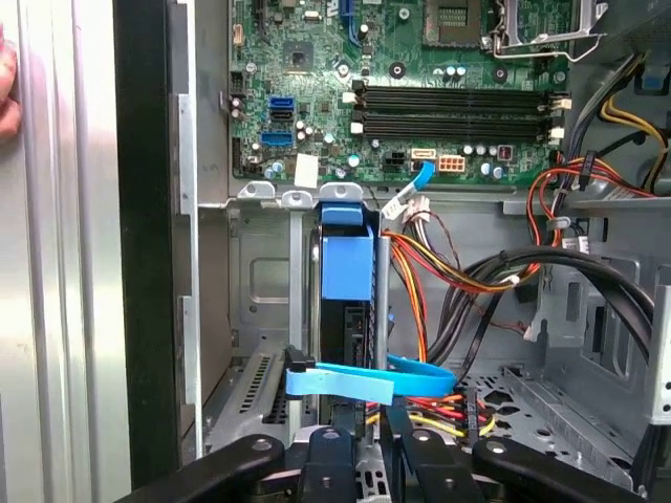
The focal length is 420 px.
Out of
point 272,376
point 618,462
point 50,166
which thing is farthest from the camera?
point 50,166

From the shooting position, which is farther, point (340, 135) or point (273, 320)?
point (273, 320)

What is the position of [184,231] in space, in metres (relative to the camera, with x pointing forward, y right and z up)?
(0.164, -0.060, 0.010)

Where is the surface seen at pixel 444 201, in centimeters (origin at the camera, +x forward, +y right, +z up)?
(33.1, 8.6, 4.4)

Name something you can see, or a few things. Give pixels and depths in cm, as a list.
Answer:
- disk (346,276): 17.7 cm
- motherboard (419,93): 30.5 cm

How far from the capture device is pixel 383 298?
0.19 metres

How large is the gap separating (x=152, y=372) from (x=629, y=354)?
260mm

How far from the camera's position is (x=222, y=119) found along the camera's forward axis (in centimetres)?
29.6

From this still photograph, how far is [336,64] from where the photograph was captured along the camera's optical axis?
1.007 feet

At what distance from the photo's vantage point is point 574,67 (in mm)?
320

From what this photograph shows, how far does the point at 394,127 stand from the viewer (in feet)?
1.01

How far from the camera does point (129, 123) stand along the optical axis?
151 millimetres

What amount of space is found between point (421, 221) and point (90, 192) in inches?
10.40

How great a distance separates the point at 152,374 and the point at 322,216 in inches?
3.62

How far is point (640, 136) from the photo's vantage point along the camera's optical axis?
1.060 ft

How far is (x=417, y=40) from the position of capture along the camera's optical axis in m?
0.31

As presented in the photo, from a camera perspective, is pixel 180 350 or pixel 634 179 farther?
pixel 634 179

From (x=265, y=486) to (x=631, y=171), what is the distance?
365 millimetres
